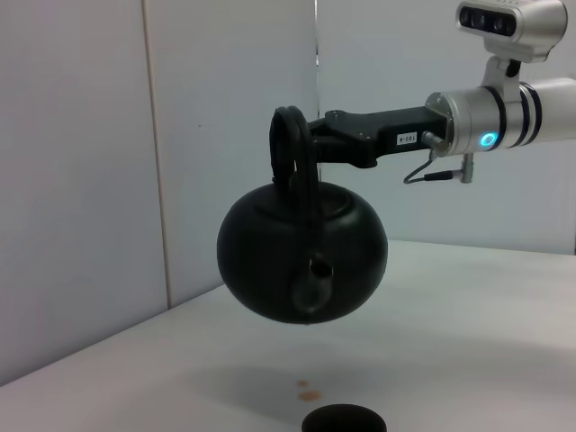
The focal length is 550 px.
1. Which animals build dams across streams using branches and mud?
Beavers
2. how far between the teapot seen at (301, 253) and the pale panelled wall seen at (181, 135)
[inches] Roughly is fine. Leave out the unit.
13
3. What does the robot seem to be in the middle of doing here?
Pouring from a teapot
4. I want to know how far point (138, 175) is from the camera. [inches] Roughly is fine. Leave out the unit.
23
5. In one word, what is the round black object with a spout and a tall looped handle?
Teapot
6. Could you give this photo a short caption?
A robot arm holds a round black teapot above a white table.
